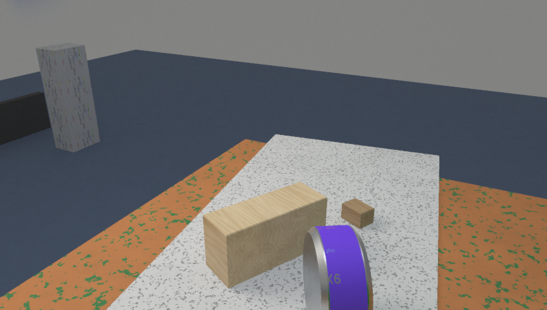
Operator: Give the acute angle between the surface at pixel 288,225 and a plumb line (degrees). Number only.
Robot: 0
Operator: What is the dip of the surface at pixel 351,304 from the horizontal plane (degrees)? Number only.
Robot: 68
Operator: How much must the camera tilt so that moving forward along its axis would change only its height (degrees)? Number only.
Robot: 66
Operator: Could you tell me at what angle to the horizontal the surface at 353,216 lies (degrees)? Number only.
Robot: 90
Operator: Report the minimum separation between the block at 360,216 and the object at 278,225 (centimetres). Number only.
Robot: 5.0
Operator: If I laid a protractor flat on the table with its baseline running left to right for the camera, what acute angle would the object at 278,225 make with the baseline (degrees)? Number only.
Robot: 36
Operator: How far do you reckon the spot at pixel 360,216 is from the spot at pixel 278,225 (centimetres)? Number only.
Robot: 11.1
